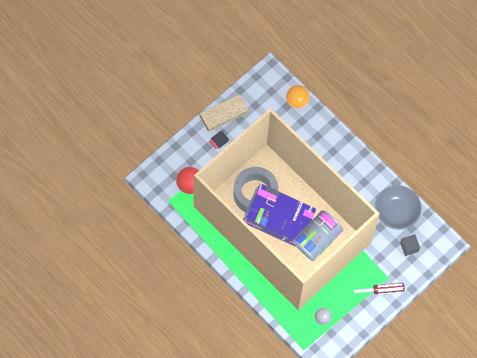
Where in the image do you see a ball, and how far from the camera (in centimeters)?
[323,316], 494.8 centimeters

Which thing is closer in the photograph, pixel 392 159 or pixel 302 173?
pixel 302 173

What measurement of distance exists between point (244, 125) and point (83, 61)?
0.925 m

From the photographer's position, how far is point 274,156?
5.136 metres

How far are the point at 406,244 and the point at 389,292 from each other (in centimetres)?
13.1

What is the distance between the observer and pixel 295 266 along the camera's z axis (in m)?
5.033

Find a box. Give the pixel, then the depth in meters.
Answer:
(277, 214), 4.972 meters

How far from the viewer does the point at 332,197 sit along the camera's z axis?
5028 mm

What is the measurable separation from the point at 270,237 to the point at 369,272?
0.263 meters

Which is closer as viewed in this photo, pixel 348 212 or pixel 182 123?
pixel 348 212

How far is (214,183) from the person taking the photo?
5049mm

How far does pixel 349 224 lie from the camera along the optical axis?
16.648 ft

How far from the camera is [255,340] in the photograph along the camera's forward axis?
18.534ft

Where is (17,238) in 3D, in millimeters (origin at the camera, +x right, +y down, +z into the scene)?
(-632, 170, 5736)

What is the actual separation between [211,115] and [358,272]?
1.832 ft

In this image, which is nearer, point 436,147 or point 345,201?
point 345,201

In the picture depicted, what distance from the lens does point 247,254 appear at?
5000 mm

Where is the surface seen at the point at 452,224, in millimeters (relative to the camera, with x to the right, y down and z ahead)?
(619, 130, 5790)

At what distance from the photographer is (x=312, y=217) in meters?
4.988
